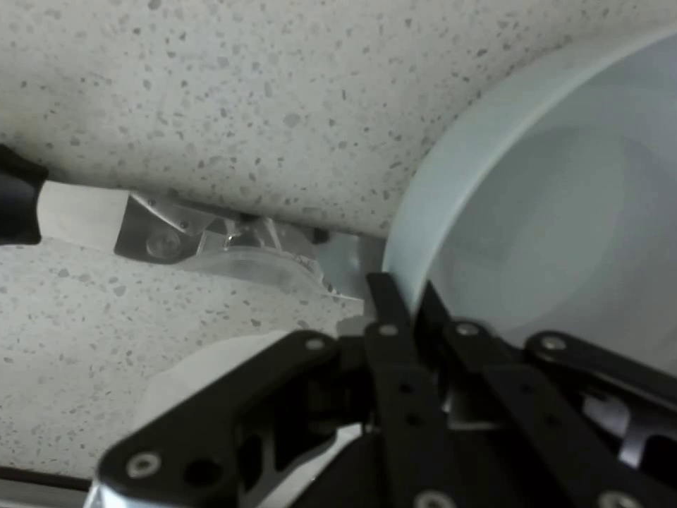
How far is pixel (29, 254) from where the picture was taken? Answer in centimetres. ~18.1 cm.
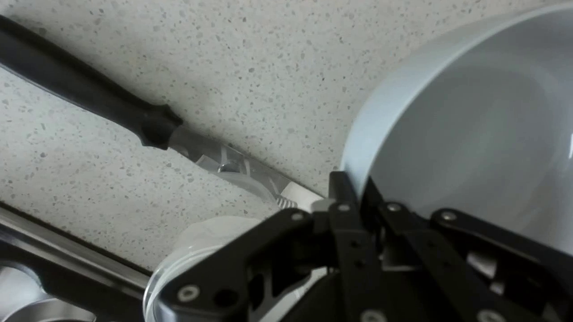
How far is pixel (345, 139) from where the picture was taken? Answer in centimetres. ~28.1 cm.
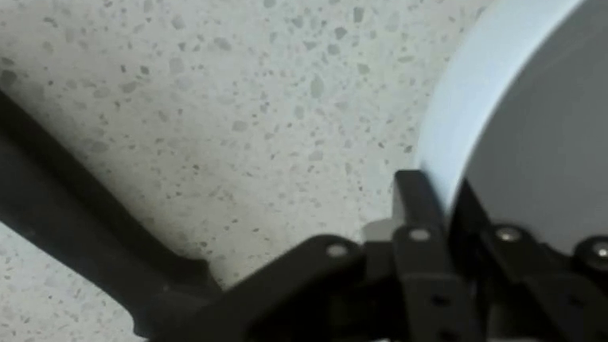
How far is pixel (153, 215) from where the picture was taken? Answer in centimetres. ~20.8 cm.
